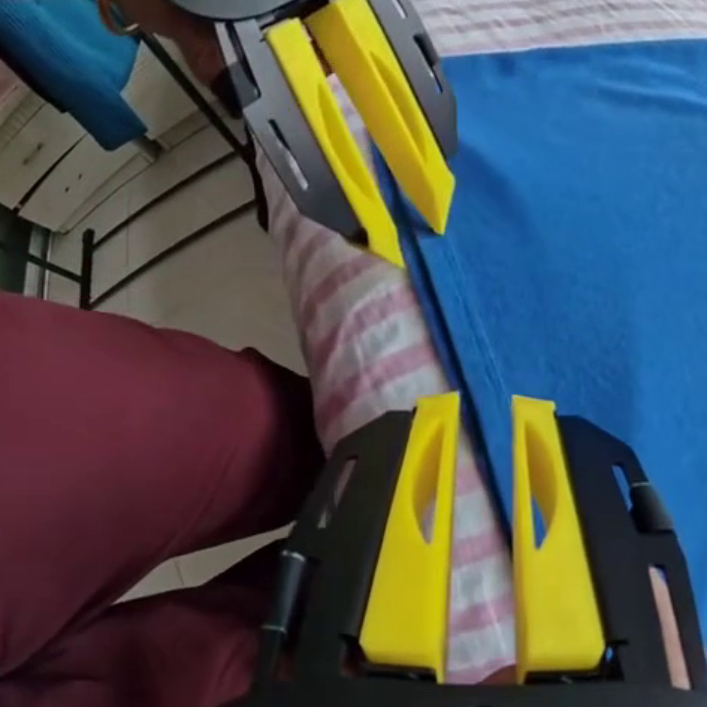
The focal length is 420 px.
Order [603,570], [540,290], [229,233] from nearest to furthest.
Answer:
[603,570], [540,290], [229,233]

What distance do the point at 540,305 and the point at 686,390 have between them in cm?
8.8

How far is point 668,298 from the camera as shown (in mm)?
175

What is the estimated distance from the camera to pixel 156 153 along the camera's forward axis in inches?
45.93

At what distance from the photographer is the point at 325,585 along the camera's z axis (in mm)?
68

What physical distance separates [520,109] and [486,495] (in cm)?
23.8

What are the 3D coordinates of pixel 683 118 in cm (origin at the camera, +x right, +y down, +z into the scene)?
(20.3, -16.9, 19.8)

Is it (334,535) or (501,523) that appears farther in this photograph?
(501,523)

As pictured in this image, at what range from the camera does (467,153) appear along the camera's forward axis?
0.771ft

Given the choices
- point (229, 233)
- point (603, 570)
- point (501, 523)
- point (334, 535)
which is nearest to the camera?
point (603, 570)

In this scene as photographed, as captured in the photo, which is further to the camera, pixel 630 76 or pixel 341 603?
pixel 630 76

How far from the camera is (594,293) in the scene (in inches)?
7.41

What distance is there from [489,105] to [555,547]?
10.78 inches

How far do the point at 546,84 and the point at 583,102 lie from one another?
0.099ft

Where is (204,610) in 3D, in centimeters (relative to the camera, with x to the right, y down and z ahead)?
(-13.4, 19.7, 29.9)

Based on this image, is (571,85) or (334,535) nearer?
(334,535)

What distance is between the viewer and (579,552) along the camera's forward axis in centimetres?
6.2

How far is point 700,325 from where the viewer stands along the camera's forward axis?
166 millimetres

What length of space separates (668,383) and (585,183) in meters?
0.125

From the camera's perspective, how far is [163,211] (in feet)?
3.607

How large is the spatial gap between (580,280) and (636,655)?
189mm

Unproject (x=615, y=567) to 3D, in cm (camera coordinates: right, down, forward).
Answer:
(4.4, 3.7, 5.7)

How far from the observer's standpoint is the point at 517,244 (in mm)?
208
